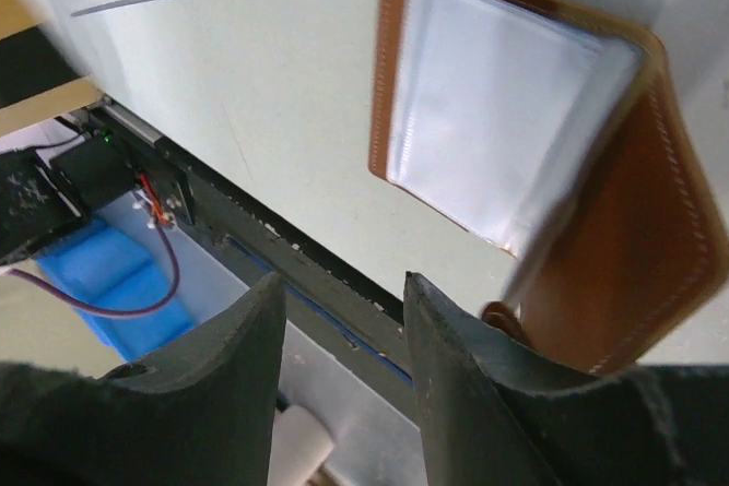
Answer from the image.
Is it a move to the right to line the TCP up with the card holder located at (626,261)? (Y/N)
Y
